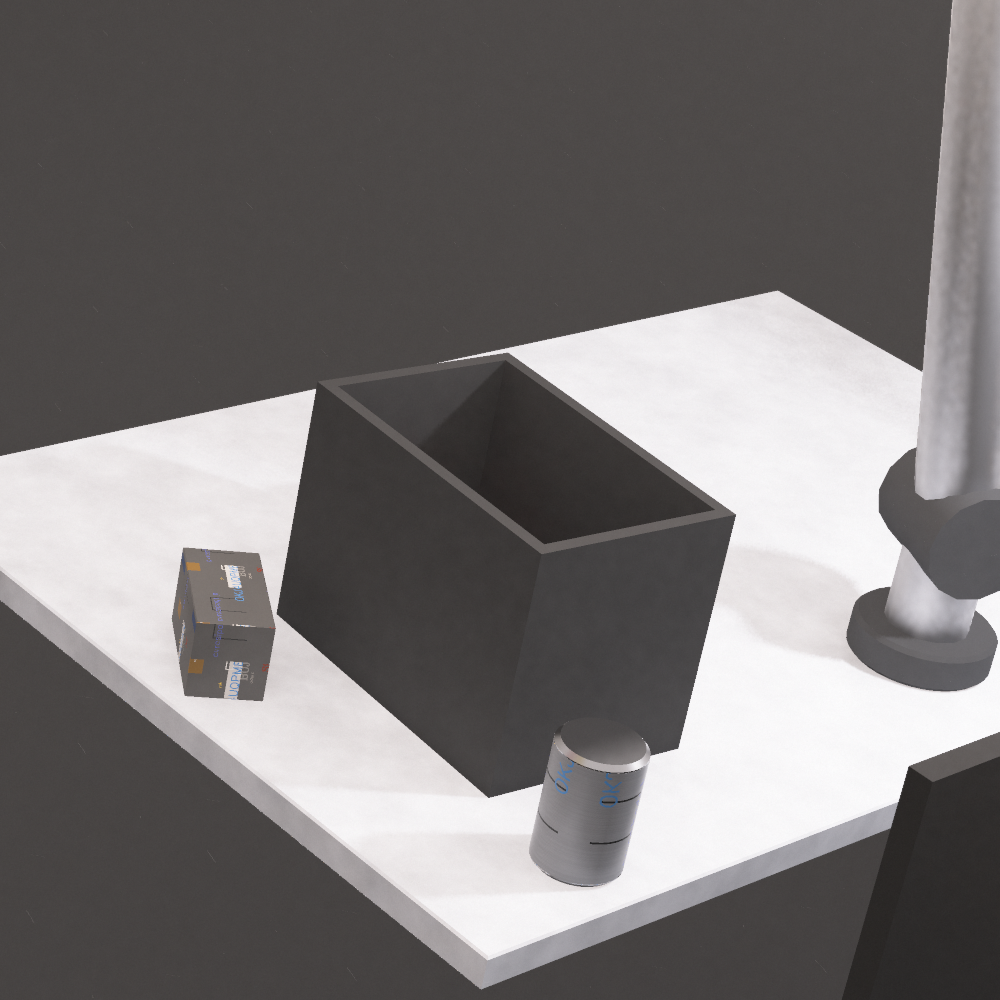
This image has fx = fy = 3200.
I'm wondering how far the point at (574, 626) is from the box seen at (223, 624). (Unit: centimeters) ~28cm
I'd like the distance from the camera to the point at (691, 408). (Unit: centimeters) ~324cm
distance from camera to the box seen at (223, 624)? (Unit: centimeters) ~254cm
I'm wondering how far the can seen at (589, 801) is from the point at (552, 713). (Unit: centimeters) ~14cm
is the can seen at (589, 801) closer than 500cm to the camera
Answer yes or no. yes
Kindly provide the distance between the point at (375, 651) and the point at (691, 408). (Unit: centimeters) ~73cm
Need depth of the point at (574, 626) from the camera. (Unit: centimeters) ~248cm
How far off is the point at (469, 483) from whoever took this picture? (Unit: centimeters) ~276cm
